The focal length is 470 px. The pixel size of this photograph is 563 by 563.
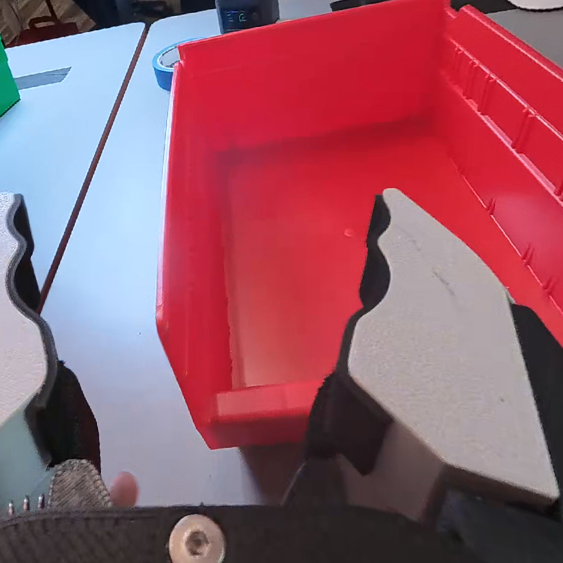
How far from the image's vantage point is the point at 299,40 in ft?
1.18

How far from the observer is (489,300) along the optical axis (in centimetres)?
9.5

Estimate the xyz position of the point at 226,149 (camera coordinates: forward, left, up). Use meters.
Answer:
(0.421, 0.054, 0.126)

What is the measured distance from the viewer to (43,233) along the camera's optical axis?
14.45 inches

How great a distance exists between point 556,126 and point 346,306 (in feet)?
0.49

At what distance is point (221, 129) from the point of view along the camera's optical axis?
1.329 feet

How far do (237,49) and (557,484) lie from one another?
0.36 metres

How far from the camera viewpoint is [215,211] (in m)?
0.34

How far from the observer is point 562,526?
65 millimetres

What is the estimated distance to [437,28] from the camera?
37.2 cm

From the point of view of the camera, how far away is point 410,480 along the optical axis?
71mm

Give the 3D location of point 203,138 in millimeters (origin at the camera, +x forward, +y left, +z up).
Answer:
(366, 66, 119)

